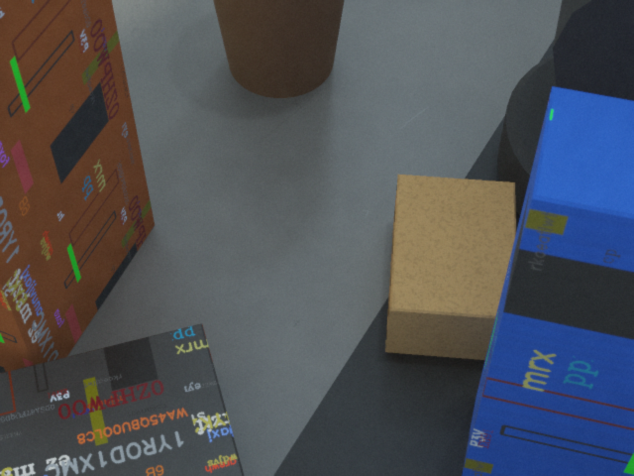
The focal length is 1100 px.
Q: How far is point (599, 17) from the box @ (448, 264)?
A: 4.3 inches.
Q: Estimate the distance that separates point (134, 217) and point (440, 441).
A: 6.1 inches.
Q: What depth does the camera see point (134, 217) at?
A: 17.9 inches.
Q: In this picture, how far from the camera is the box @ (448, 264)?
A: 16.8 inches.
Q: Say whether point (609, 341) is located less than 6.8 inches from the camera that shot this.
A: Nope.
